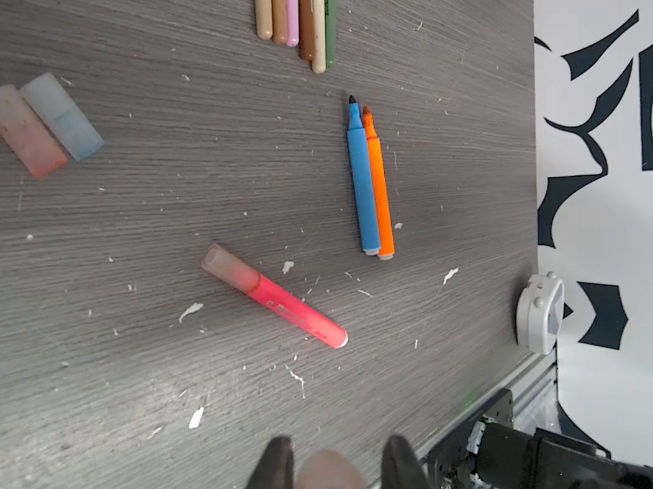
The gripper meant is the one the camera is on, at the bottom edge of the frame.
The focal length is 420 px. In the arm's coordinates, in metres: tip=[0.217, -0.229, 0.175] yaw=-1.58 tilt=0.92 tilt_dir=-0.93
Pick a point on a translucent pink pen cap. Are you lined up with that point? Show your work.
Translucent pink pen cap: at (222, 264)
Going straight down, the gripper lands at: (331, 466)
Gap right in the image ≈ 0.068 m (measured parallel to the ground, though from here the point appears left of the landing spot)
Gap up in the image ≈ 0.036 m
Image right, in the arm's axes = (cos(yaw), sin(yaw)) = (cos(-1.58), sin(-1.58)) = (-0.009, -1.000)
Image up, in the arm's axes = (-sin(yaw), cos(yaw)) = (1.000, -0.009)
Move = gap right × image right + gap up × image up = 0.068 × (-0.009, -1.000) + 0.036 × (1.000, -0.009) = (0.035, -0.068) m
Goal = tip + move = (0.217, -0.229) + (0.035, -0.068) = (0.252, -0.297) m
Length of the move = √(0.035² + (-0.068)²) = 0.076 m
Lined up (within 0.02 m)? 0.076 ≥ 0.02, so no
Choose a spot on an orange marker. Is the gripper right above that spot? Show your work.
Orange marker: at (367, 116)
Going straight down, the gripper lands at: (331, 466)
Gap right in the image ≈ 0.200 m
Gap up in the image ≈ 0.145 m
Image right, in the arm's axes = (cos(yaw), sin(yaw)) = (cos(-1.58), sin(-1.58)) = (-0.009, -1.000)
Image up, in the arm's axes = (-sin(yaw), cos(yaw)) = (1.000, -0.009)
Move = gap right × image right + gap up × image up = 0.200 × (-0.009, -1.000) + 0.145 × (1.000, -0.009) = (0.143, -0.201) m
Goal = tip + move = (0.217, -0.229) + (0.143, -0.201) = (0.360, -0.430) m
Length of the move = √(0.143² + (-0.201)²) = 0.247 m
Lined up (within 0.02 m)? 0.247 ≥ 0.02, so no
